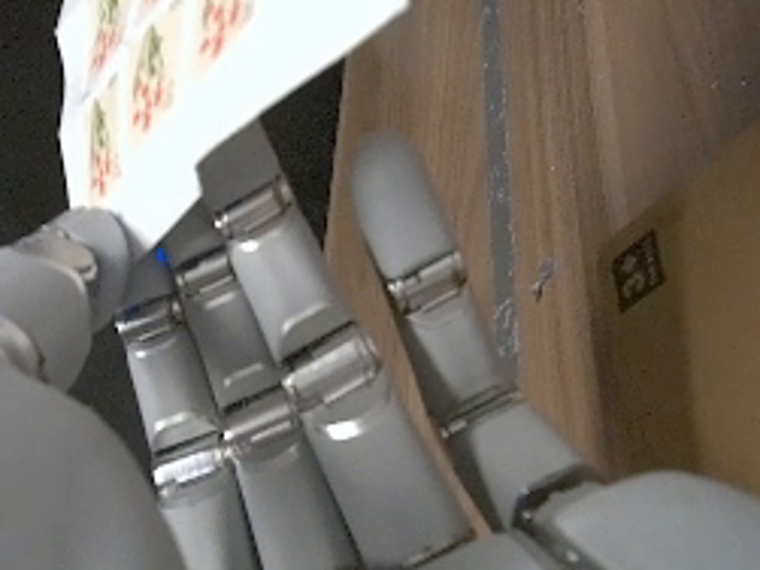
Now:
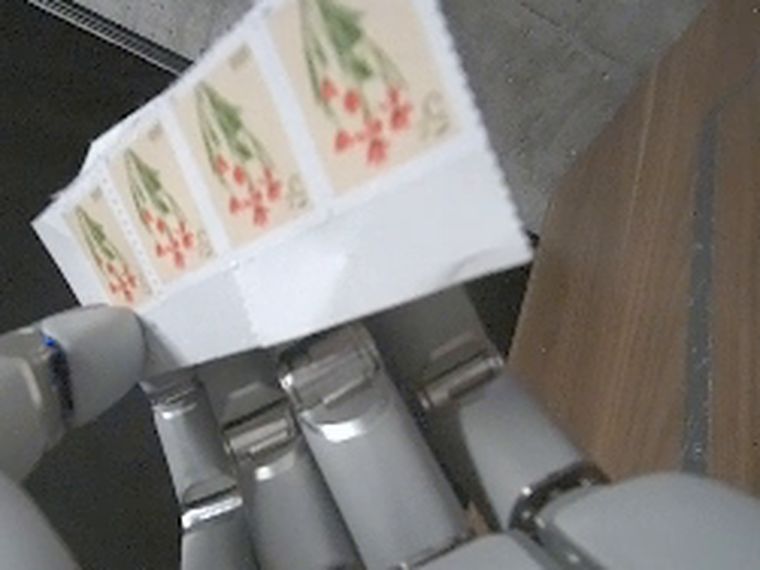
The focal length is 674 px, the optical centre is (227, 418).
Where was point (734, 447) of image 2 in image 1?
[529, 184]
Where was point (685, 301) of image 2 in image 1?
[481, 63]
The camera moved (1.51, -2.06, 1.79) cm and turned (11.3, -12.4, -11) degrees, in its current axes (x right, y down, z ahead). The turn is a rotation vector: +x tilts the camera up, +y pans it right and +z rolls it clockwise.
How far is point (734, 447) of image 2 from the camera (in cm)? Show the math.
Match in image 1: (529, 184)
Lens distortion: small, but non-square pixels can throw off triangulation
Depth by eye: about 33.4 cm
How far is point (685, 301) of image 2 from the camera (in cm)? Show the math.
Match in image 1: (481, 63)
Lens distortion: small, but non-square pixels can throw off triangulation
Depth by eye: about 44.0 cm
